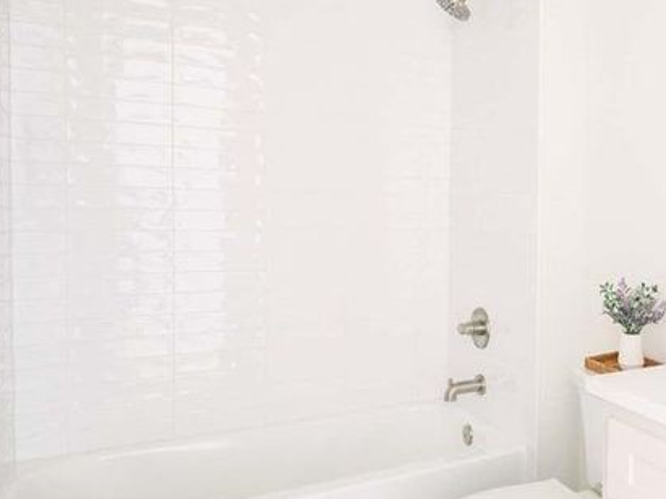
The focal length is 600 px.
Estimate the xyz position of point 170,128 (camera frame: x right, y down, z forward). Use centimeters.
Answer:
(-52, -41, 225)

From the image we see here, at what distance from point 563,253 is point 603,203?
0.71 ft

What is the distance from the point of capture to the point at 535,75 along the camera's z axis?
1959 millimetres

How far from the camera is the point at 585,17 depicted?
2.00 m

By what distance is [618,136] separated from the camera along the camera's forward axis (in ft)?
6.07

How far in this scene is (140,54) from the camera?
2.23 m

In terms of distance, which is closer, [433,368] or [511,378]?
[511,378]

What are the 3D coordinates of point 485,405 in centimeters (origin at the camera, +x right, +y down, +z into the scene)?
(59, 60, 220)

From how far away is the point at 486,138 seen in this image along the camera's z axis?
2.25 m

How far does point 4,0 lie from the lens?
6.82ft

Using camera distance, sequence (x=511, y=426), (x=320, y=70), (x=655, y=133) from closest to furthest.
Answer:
1. (x=655, y=133)
2. (x=511, y=426)
3. (x=320, y=70)

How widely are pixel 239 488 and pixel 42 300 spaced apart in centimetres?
90

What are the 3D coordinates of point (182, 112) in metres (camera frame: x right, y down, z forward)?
(-0.49, -0.46, 2.26)

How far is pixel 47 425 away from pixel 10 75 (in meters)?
1.10

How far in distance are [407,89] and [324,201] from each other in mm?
579

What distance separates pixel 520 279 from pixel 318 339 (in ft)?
2.75

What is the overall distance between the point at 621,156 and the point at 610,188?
111 millimetres

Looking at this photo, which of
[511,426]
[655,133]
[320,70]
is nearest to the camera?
[655,133]

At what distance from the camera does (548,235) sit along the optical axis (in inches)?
76.2

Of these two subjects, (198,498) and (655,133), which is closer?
(655,133)

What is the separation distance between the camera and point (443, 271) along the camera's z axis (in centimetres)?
253

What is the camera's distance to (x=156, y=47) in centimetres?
224

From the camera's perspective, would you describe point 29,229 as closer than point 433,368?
Yes
